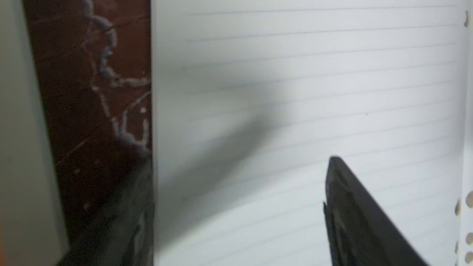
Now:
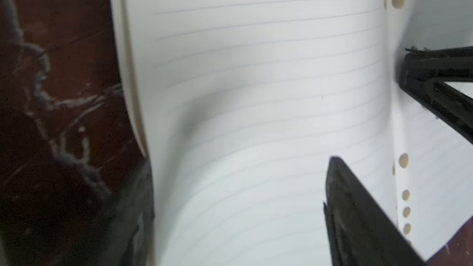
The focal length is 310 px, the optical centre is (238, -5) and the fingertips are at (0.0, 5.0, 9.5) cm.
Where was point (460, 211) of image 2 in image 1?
out of view
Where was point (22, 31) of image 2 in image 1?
[92, 3]
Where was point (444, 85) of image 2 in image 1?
out of view
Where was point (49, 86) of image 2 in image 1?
[115, 62]
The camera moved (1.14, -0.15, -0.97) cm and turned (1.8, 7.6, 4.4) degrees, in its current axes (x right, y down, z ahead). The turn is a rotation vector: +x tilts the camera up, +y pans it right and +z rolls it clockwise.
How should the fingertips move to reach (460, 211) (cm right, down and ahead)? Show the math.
Same point in image 1: out of view, so can't triangulate
Depth ≈ 21.5 cm
Right of the camera ≈ 15.5 cm
Down from the camera ≈ 14.2 cm
From the fingertips = (right, down, depth) - fingertips = (15.5, 14.2, 21.5) - (0.0, 5.0, 9.5) = (15.5, 9.2, 12.0) cm
If I closed now, would that point be between the fingertips? no
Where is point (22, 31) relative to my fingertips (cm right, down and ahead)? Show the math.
Same point in image 1: (92, 3)
Lens distortion: small
With the camera's turn undone = (92, 3) rotated by (-1.8, -7.6, -4.4) degrees = (39, 27)
Shift in x = 39 - 22 = 17 px
Pixels from centre = 39 - 238 = -199 px
Depth = (focal length · move right - pixels from centre · move ahead) / shift = (310 · 1.14 - (-199) · (-0.97)) / 17 = (353.4 - 193.03) / 17 = 160.37 / 17 = 9.4 cm
Right of the camera = (x - centre x) · depth / focal length = (22 - 238) · 9.4 / 310 = -6.5 cm
Down from the camera = (y - centre y) · depth / focal length = (31 - (-5)) · 9.4 / 310 = 1.1 cm
From the fingertips = (right, down, depth) - fingertips = (-6.5, 1.1, 9.4) - (0.0, 5.0, 9.5) = (-6.5, -3.9, -0.1) cm
If I closed now, would that point be between the fingertips? no
